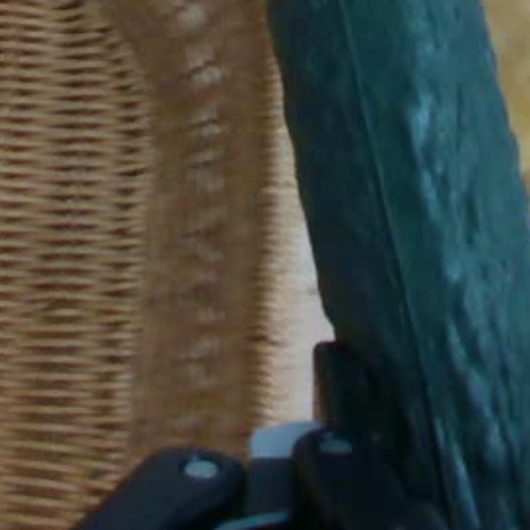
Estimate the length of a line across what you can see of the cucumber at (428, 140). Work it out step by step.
True size ~ 2.9 cm
Edge pixels: (297, 169), (506, 123)
Size in the image = sqrt((506 - 297)**2 + (169 - 123)**2) = 214 px
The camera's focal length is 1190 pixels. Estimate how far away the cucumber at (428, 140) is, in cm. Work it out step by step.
Distance from the camera = focal length * true size / size in the image = 1190 * 2.9 / 214 = 16.1 cm
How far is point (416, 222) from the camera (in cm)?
14.9
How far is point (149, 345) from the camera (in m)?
0.388
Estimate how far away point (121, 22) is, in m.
0.422
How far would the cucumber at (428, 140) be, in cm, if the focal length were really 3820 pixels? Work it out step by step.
Distance from the camera = focal length * true size / size in the image = 3820 * 2.9 / 214 = 51.8 cm
